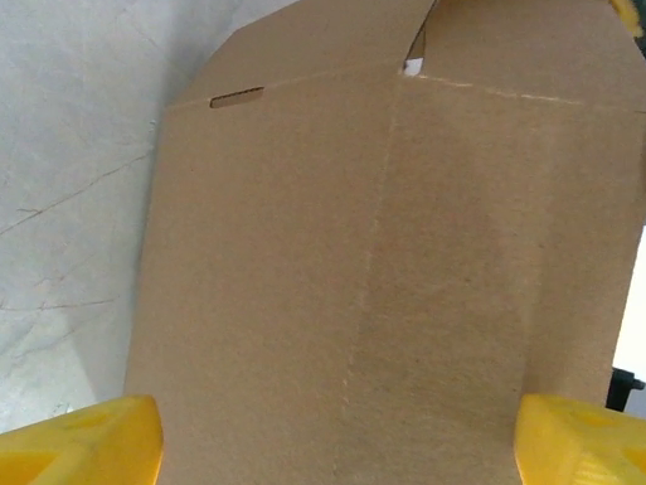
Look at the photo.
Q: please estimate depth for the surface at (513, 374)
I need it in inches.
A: Looks like 3.8 inches.
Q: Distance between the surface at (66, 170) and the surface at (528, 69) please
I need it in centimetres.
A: About 18.3 centimetres apart.
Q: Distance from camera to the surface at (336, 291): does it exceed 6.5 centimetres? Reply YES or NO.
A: YES
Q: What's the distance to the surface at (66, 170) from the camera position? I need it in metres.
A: Roughly 0.204 metres.
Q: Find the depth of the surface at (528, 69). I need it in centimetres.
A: That's 9.0 centimetres.
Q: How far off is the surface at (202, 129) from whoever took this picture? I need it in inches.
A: That's 6.8 inches.
